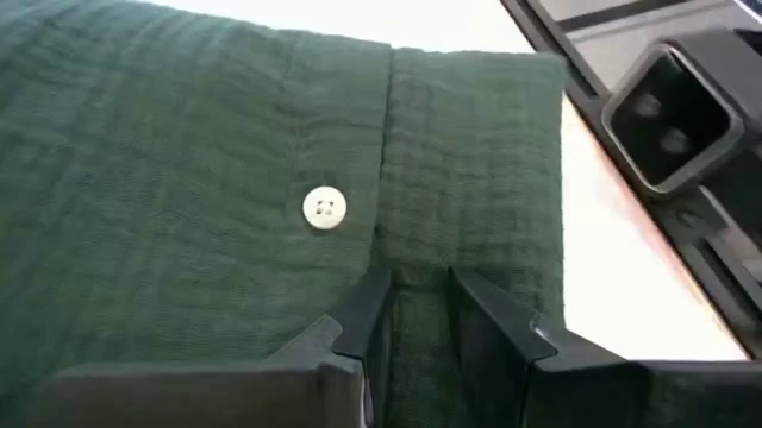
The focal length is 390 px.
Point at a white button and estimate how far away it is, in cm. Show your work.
Position in the image: (324, 208)
Edge pixels: (309, 223), (340, 192)
Size in pixels = sqrt((340 - 309)**2 + (223 - 192)**2) = 44 px
Physical size ~ 1.5 cm
Depth = focal length * physical size / size in pixels = 390 * 1.5 / 44 = 13.3 cm
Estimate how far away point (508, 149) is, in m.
0.139
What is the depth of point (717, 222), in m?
0.147
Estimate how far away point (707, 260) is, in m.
0.154
